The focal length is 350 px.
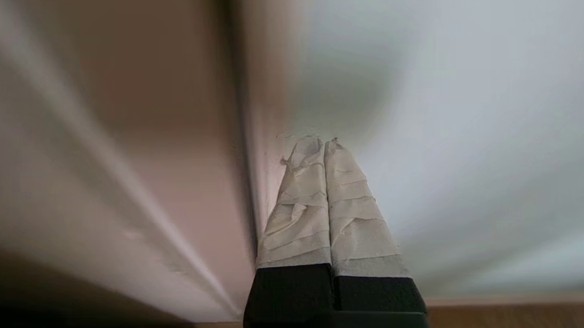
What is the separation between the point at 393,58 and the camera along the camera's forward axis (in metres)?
0.149

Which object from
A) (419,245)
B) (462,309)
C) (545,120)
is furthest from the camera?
(462,309)

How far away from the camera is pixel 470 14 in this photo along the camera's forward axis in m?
0.131

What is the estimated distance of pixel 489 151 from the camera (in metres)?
0.217

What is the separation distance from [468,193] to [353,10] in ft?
0.656

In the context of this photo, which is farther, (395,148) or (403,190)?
(403,190)

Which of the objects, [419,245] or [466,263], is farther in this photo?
[466,263]

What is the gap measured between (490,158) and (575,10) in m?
0.111

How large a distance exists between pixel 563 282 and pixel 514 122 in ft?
2.148

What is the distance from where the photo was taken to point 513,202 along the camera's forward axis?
0.956 feet

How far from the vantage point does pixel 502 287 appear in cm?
67.6

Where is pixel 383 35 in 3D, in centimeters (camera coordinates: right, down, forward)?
(3.6, -5.1, 13.8)

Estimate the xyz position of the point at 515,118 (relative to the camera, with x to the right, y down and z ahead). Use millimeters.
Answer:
(121, -25, 189)

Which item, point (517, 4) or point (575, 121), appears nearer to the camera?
point (517, 4)

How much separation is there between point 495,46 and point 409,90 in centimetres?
3.8

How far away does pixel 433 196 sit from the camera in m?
0.274

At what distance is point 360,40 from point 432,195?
173 mm

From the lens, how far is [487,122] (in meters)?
0.191

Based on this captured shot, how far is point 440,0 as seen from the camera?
0.410ft

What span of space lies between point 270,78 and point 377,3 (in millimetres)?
54

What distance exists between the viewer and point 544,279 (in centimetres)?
62.2

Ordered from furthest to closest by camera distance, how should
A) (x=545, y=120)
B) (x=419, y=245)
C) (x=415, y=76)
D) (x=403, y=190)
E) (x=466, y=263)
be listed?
(x=466, y=263) → (x=419, y=245) → (x=403, y=190) → (x=545, y=120) → (x=415, y=76)

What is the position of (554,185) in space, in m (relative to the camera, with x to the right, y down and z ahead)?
(0.200, 0.017, 0.265)
